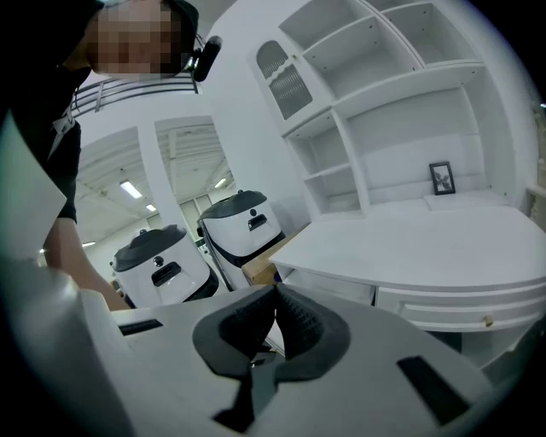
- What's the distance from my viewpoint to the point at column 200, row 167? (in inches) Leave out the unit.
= 131.0
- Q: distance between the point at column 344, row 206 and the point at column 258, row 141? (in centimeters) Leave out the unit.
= 95.6
